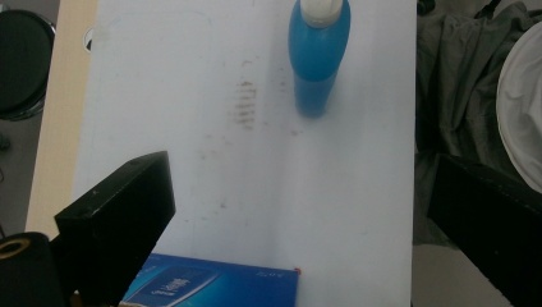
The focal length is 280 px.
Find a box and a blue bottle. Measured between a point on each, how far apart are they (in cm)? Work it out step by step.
Box: pixel (178, 282), depth ≈ 30.2 cm
Blue bottle: pixel (321, 15), depth ≈ 21.2 cm
Difference in the image plane ≈ 28.3 cm
Depth difference = 30.2 - 21.2 = 9.0 cm
Total distance = √(difference in the image plane² + depth difference²) = √(28.3² + 9.0²) = 29.7 cm
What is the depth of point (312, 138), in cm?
39.2
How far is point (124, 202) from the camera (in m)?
0.071
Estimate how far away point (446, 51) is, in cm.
47.2
